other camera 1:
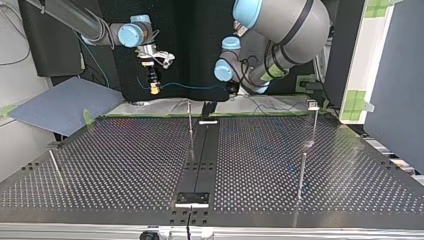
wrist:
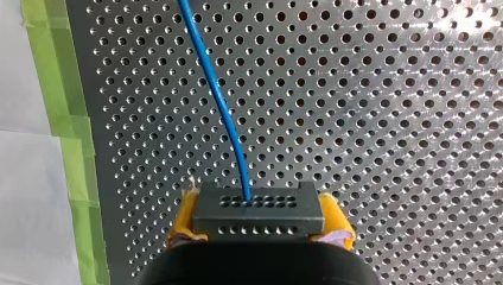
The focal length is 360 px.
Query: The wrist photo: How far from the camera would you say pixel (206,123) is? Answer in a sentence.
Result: It's roughly 382mm from the lens.
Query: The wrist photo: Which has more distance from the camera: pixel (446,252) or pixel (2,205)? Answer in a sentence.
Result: Pixel (2,205) is further away.
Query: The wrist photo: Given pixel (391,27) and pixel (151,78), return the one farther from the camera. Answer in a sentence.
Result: The farther one is pixel (151,78).
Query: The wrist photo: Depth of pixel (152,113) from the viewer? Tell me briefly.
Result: Roughly 386mm.
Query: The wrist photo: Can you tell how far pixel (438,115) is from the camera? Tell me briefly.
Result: Maybe 344mm.
